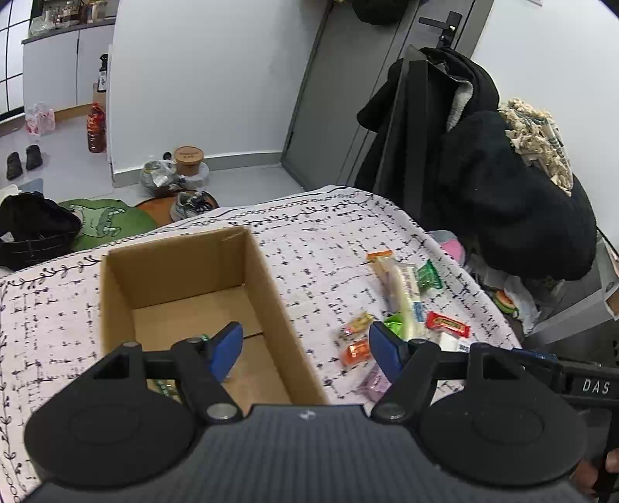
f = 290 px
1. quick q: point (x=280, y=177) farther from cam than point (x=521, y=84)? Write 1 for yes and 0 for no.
1
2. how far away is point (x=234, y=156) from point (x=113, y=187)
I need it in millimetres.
638
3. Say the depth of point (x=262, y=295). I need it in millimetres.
279
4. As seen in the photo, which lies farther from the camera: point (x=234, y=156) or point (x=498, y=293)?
point (x=234, y=156)
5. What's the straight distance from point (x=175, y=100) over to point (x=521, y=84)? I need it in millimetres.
1299
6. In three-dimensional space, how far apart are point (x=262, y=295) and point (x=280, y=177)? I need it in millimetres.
1314
